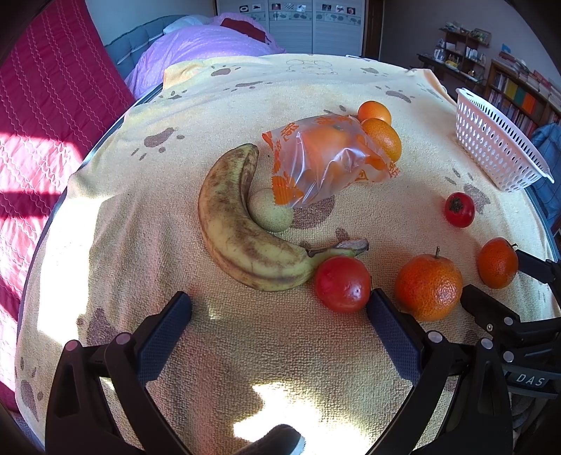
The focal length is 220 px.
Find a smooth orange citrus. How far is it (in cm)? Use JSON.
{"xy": [382, 138], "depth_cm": 15.0}
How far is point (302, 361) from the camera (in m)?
0.092
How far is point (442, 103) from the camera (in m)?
0.280
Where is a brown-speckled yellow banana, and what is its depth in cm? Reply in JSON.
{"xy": [238, 224], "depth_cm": 11.3}
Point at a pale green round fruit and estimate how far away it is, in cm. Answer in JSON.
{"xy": [271, 211], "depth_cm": 12.3}
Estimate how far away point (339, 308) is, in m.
0.097
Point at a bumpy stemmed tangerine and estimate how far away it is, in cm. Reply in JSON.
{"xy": [428, 282], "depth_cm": 8.6}
